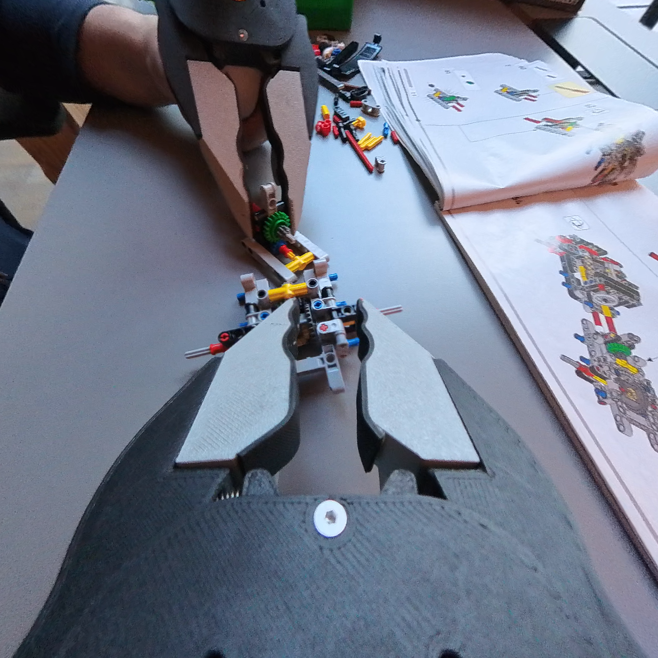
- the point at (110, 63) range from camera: 0.249 metres
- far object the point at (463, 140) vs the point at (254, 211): the point at (463, 140)
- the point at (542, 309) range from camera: 0.189 metres
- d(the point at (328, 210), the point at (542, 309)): 0.178 metres
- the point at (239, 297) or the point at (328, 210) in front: the point at (239, 297)
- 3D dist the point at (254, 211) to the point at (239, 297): 0.062 metres
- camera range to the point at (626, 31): 0.405 metres
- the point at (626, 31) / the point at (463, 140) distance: 0.424 metres
